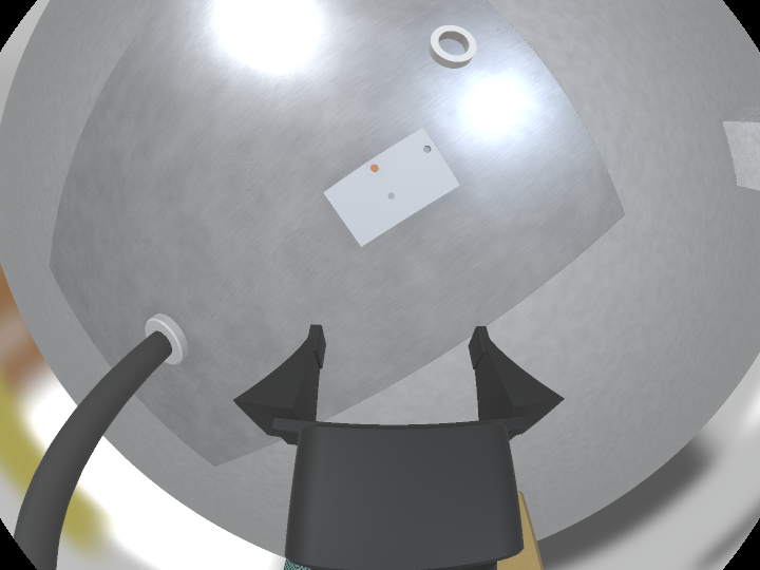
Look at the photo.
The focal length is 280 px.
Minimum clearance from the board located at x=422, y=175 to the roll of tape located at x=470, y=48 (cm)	8
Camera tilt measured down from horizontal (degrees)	69
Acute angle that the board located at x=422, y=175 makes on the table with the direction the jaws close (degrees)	34
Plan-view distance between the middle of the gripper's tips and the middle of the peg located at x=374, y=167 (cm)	10
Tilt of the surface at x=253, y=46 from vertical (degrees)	90
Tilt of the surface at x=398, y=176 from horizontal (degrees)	0
